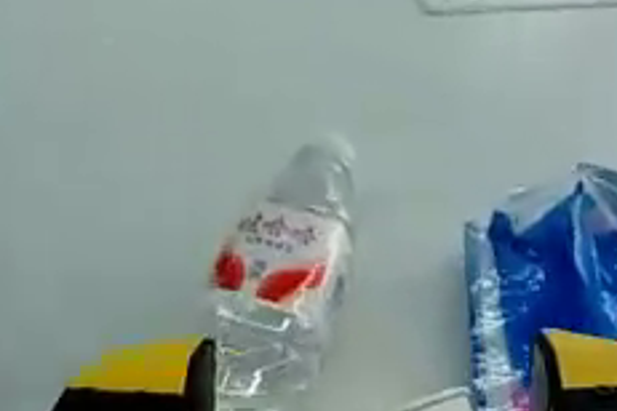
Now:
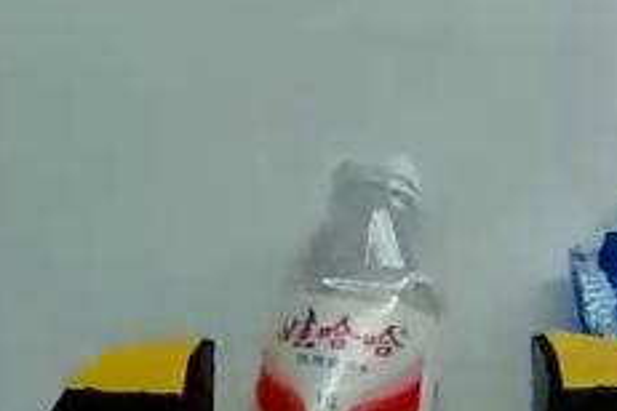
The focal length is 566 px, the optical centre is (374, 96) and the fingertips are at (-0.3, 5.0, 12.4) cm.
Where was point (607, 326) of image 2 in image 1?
[493, 290]
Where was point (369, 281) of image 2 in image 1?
[306, 202]
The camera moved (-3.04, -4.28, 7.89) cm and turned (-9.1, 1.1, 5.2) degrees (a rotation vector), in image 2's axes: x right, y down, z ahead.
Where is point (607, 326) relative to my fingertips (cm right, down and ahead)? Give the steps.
In image 1: (493, 290)
Lens distortion: too large to triangulate
Estimated depth ≈ 17.9 cm
Right of the camera ≈ 8.4 cm
Down from the camera ≈ 8.3 cm
From the fingertips = (right, down, depth) − fingertips = (8.4, 8.3, 17.9) − (-0.3, 5.0, 12.4) = (8.7, 3.3, 5.5) cm
Is that point where the fingertips would close? no
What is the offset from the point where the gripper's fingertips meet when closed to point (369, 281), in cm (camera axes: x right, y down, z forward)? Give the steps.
In image 1: (306, 202)
Lens distortion: small
Corrected for the turn = (306, 202) rotated by (9.1, -1.1, -5.2) degrees = (302, 117)
Disparity in y = 117 − 281 = -164 px
Pixels from centre = 117 − 96 = 21 px
Depth = (focal length × move down − pixels from centre × move ahead) / disparity = (566 × (-4.28) − 21 × 7.89) / (-164) = (-2422.48 − 165.69) / (-164) = -2588.17 / (-164) = 15.8 cm
Right of the camera ≈ -0.1 cm
Down from the camera ≈ 5.4 cm
From the fingertips = (right, down, depth) − fingertips = (-0.1, 5.4, 15.8) − (-0.3, 5.0, 12.4) = (0.2, 0.4, 3.4) cm
Is that point where the fingertips would close? no
